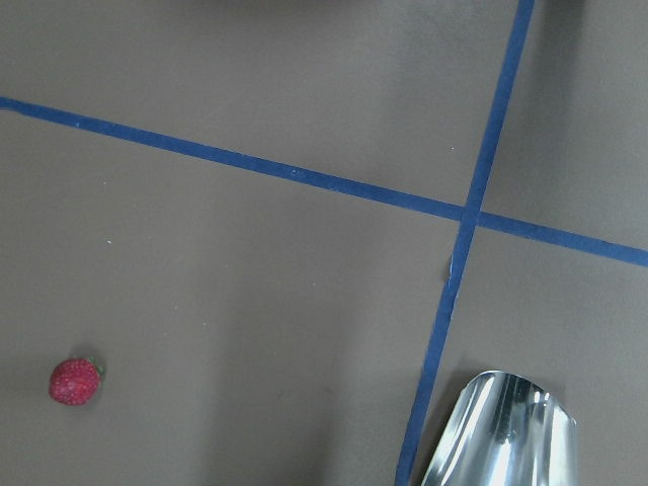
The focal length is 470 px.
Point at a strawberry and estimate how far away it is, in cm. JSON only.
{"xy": [76, 381], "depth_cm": 31.1}
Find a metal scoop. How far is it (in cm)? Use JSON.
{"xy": [501, 430], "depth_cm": 29.1}
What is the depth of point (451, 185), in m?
0.311
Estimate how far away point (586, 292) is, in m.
0.301
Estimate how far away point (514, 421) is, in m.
0.290
